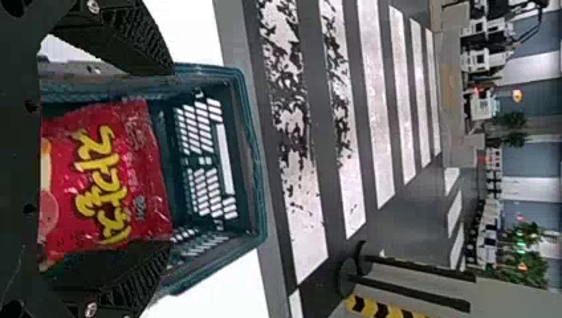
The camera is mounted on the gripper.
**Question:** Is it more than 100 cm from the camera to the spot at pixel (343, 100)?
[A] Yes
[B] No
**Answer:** [A]

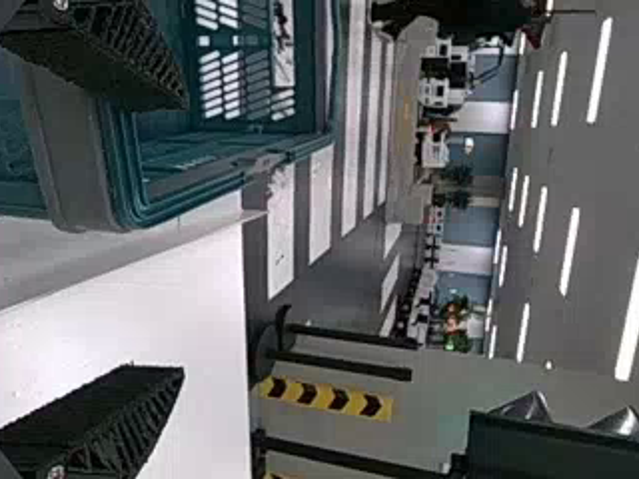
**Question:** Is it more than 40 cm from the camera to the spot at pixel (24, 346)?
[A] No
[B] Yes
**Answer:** [A]

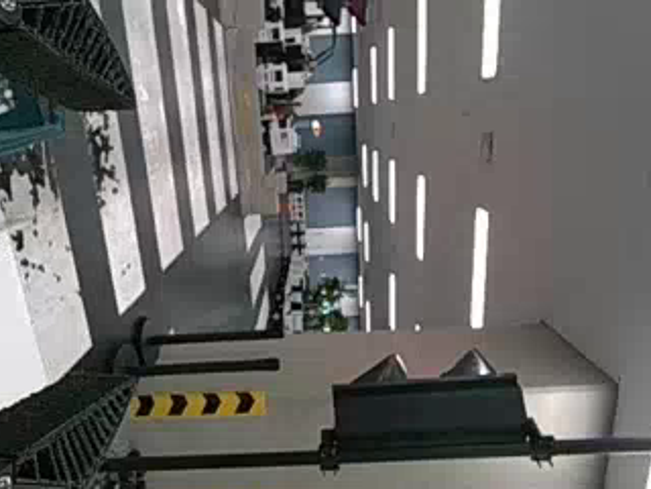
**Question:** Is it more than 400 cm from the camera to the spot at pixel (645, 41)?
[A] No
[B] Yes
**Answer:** [A]

